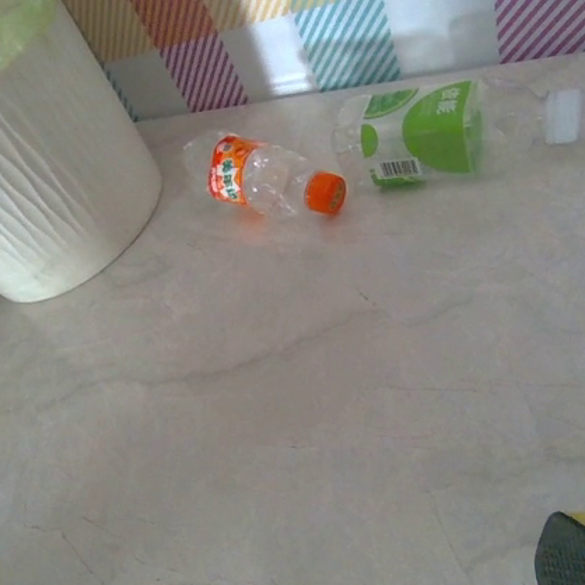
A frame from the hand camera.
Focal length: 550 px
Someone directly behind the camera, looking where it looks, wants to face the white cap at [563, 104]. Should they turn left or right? right
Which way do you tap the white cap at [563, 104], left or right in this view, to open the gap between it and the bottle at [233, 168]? right
